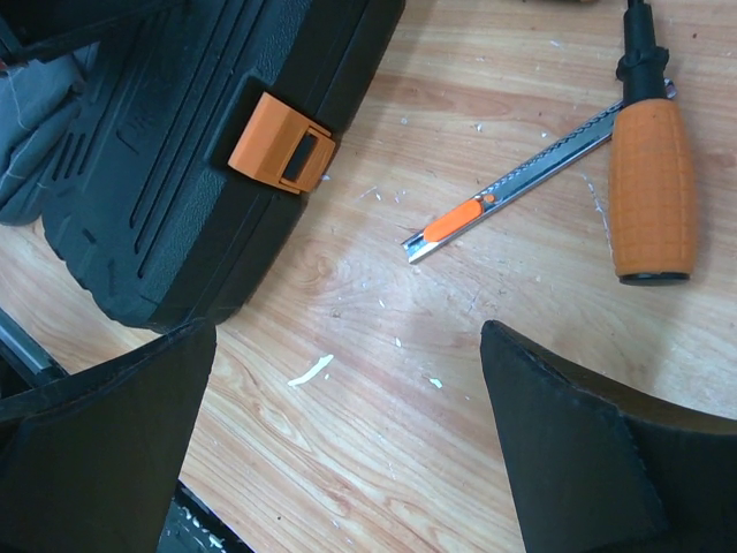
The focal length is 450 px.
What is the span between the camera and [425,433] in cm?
20.7

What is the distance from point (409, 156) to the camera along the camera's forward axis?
224mm

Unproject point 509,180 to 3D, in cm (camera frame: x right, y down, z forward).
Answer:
(6.3, -4.1, 19.6)

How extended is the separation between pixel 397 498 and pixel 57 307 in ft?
1.092

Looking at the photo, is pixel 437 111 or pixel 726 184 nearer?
pixel 726 184

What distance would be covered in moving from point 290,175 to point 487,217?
0.098 m

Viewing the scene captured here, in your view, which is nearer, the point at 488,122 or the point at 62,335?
the point at 488,122

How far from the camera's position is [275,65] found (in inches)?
7.47

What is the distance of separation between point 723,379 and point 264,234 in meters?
0.203

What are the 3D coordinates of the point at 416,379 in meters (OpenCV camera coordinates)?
(0.024, 0.050, 0.211)

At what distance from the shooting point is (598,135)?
17.9cm

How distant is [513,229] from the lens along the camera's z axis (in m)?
0.195

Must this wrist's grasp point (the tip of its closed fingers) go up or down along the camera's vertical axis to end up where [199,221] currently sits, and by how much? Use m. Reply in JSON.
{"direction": "up", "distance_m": 0.043}

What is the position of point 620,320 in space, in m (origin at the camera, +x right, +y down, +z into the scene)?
(0.099, 0.018, 0.172)

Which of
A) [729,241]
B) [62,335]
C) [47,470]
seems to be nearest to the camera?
[47,470]

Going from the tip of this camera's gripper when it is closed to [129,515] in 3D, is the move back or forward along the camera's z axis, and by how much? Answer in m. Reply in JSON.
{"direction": "back", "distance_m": 0.051}

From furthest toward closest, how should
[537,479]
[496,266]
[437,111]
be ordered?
1. [437,111]
2. [496,266]
3. [537,479]

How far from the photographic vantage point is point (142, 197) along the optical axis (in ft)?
0.728

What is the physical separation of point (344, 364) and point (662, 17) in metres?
0.203

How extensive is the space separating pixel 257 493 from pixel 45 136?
337 mm

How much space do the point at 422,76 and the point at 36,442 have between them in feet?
0.703

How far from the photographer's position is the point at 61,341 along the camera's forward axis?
36.8 centimetres

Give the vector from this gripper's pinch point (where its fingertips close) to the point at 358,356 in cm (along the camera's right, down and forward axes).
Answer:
(0.3, 2.3, 7.9)

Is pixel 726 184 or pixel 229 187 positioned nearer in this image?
pixel 726 184

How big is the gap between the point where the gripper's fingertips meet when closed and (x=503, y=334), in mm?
50

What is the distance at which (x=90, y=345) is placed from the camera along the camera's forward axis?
0.347 meters

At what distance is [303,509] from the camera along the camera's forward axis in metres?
0.236
